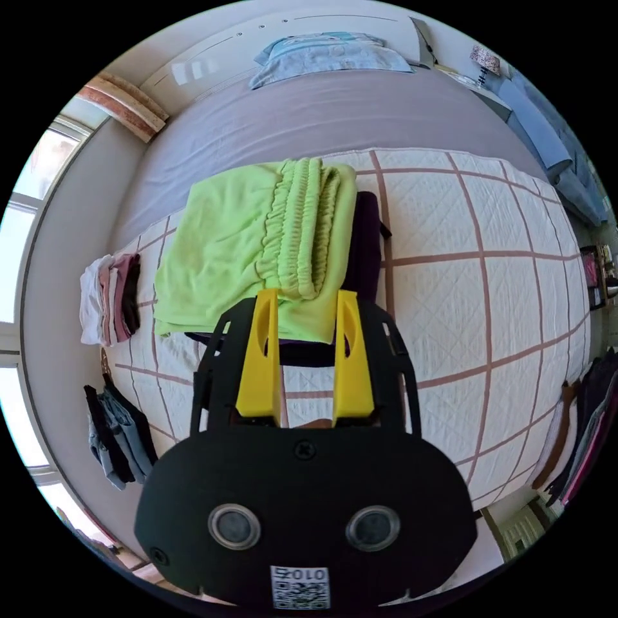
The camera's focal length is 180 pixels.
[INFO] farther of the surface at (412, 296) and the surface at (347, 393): surface at (412, 296)
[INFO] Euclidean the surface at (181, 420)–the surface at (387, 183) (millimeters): 532
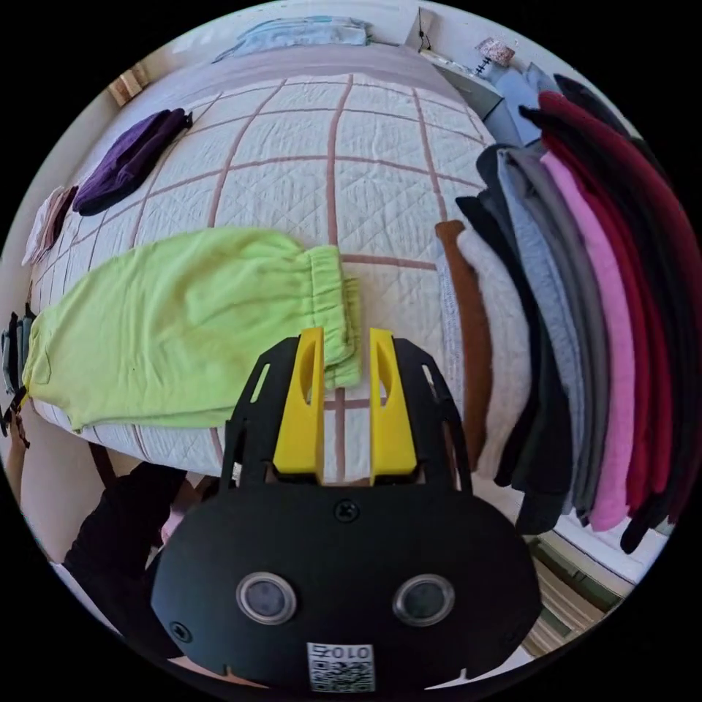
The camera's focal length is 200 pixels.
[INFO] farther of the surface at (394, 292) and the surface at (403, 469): surface at (394, 292)
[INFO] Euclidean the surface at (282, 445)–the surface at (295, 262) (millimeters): 179
